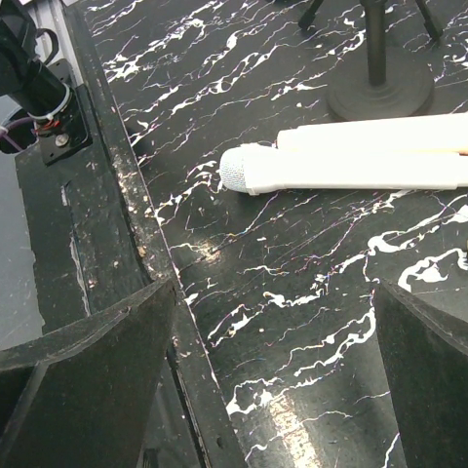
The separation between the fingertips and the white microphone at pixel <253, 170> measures 0.22 metres.
